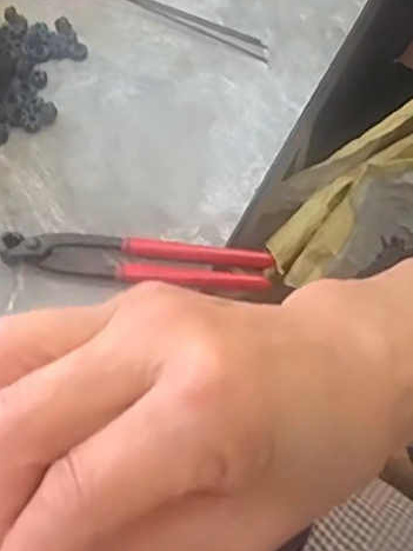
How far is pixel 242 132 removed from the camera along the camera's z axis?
1.960 feet

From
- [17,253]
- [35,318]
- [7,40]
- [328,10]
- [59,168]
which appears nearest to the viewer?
[35,318]

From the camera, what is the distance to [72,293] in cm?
49.7

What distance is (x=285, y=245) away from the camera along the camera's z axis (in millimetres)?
706

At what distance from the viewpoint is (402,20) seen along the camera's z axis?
915 mm

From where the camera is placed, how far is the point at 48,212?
53.5 centimetres

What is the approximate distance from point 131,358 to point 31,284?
1.114ft

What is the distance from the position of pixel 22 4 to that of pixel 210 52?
0.762 ft

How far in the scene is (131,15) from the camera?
0.689 meters

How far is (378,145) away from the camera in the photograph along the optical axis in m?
0.780

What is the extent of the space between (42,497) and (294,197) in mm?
629

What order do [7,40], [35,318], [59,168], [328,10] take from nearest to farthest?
[35,318] < [59,168] < [7,40] < [328,10]

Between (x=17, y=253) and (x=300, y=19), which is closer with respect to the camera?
(x=17, y=253)

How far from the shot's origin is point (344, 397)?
19.8cm

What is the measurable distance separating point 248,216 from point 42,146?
264mm

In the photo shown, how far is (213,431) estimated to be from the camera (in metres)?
0.163

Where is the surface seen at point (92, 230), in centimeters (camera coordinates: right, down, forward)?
(-9.0, -3.6, 52.6)

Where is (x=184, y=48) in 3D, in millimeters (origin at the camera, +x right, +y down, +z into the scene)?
(-22, -227, 659)

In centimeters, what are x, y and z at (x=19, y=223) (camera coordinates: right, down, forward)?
(-15.0, -4.2, 52.6)

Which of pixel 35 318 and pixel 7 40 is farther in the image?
pixel 7 40

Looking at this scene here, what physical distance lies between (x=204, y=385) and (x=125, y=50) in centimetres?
56.2

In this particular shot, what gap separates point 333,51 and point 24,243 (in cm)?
37.4

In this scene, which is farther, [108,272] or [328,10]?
[328,10]
